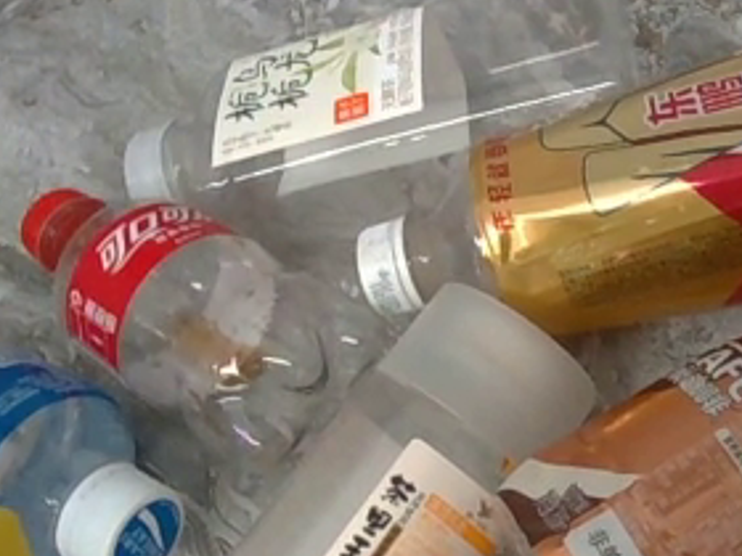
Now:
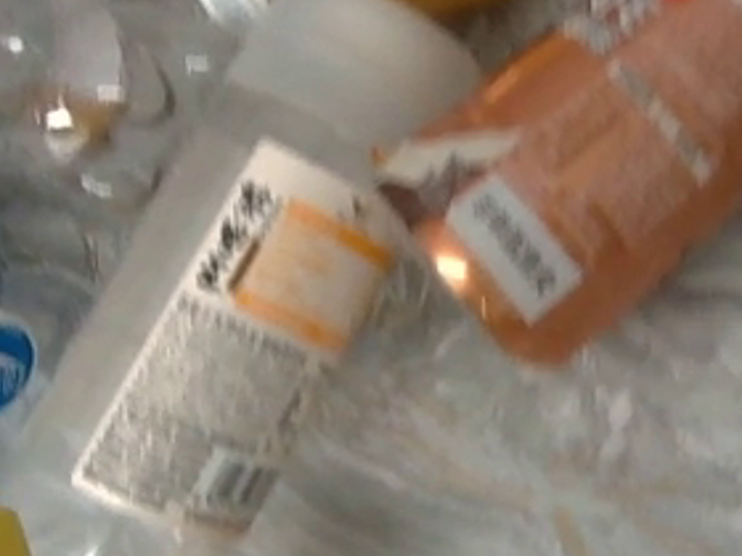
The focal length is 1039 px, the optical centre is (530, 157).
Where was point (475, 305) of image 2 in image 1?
out of view
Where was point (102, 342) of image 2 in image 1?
out of view
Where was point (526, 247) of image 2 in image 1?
out of view
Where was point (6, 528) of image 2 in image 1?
on the gripper
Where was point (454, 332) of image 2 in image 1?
out of view
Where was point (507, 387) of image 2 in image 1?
out of view
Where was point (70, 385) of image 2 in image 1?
out of view
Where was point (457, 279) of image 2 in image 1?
out of view
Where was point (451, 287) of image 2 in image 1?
out of view
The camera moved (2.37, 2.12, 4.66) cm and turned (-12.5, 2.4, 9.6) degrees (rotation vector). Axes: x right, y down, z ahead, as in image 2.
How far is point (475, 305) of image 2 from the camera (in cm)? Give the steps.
Same point in image 1: out of view, so can't triangulate
Depth by eye ≈ 20.1 cm
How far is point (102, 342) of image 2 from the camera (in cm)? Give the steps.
Same point in image 1: out of view, so can't triangulate
Depth by eye ≈ 22.7 cm
